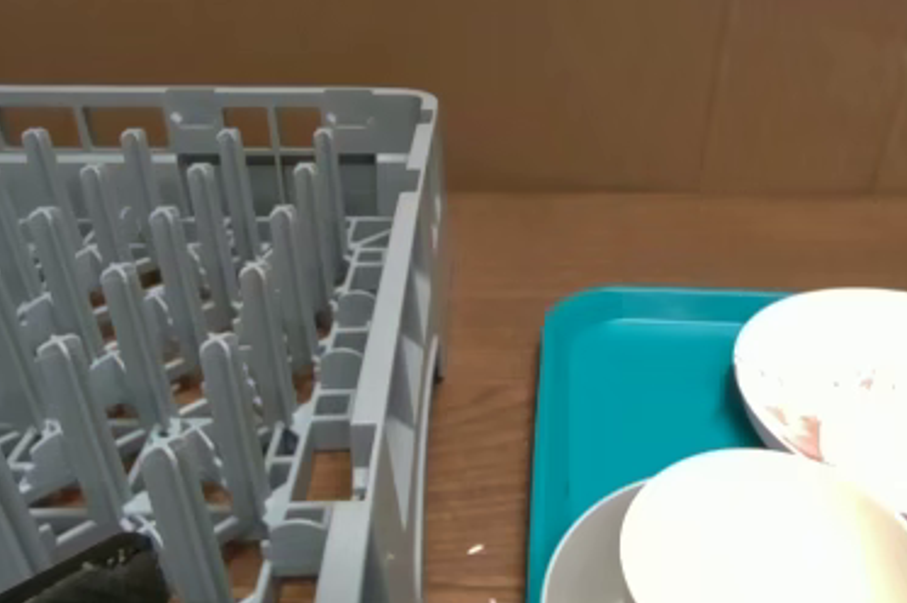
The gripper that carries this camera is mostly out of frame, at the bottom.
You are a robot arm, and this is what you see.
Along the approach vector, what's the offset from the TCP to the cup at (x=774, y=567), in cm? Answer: 7.5 cm
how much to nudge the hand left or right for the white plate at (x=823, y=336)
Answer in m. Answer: right: 0.149 m
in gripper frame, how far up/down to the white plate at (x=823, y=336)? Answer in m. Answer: down: 0.133 m
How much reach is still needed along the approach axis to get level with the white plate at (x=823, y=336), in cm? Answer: 30.3 cm
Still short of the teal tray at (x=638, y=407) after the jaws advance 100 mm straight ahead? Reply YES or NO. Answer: YES
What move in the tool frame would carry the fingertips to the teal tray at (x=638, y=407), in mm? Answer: right: 45 mm, down: 144 mm, forward: 252 mm
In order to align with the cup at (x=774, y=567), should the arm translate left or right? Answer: right
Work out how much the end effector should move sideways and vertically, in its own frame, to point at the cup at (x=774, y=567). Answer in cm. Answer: right: 5.7 cm, down: 7.3 cm
